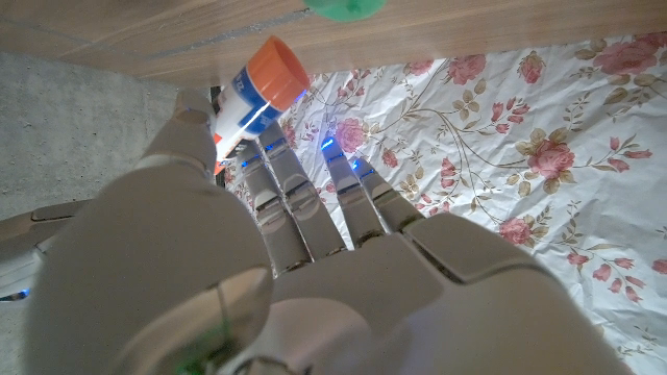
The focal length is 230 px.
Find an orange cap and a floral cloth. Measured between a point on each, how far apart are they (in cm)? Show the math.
Orange cap: pixel (276, 72), depth: about 10.3 cm
Floral cloth: pixel (513, 136), depth: about 40.9 cm
Offset across the image: about 34.9 cm
Depth offset = 40.9 - 10.3 = 30.6 cm
Total distance = sqrt(offset across the image^2 + depth offset^2) = sqrt(34.9^2 + 30.6^2) = 46.4 cm
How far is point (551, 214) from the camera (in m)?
0.392
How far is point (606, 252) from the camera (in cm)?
36.2
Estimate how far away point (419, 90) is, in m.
0.489
